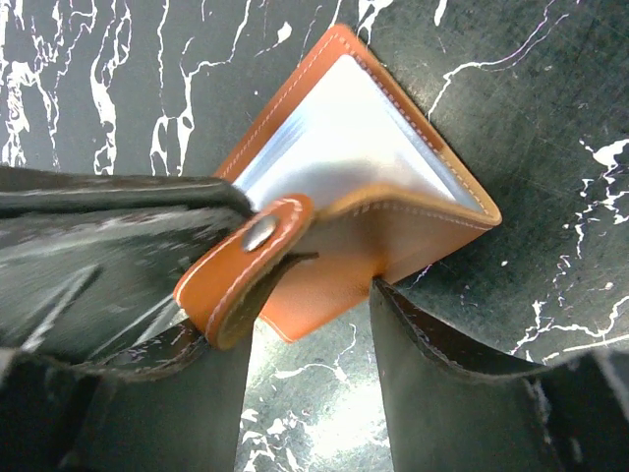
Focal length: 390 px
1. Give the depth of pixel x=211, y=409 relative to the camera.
The camera is 87 millimeters from pixel x=211, y=409.
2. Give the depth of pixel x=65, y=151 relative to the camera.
The camera is 239 millimeters from pixel x=65, y=151.
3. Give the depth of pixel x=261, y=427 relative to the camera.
The camera is 215 millimeters from pixel x=261, y=427.
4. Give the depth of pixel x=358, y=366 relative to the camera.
The camera is 172 millimeters from pixel x=358, y=366.
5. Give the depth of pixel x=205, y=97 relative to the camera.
The camera is 175 millimeters from pixel x=205, y=97.
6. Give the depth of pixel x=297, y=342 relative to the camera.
The camera is 186 millimeters from pixel x=297, y=342.
